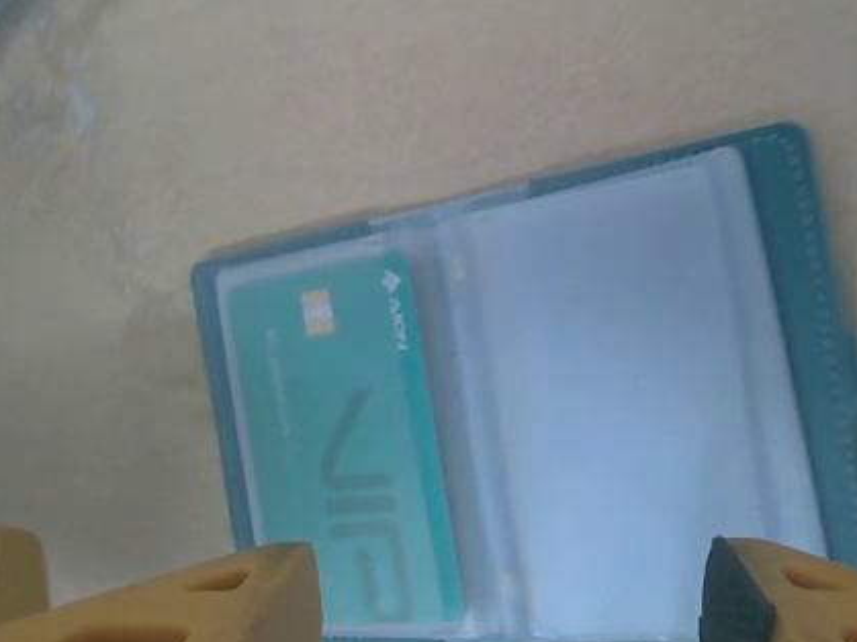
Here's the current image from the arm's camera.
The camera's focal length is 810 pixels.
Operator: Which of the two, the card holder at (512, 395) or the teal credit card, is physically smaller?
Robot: the teal credit card
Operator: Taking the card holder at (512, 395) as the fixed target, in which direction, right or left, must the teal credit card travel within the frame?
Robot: right
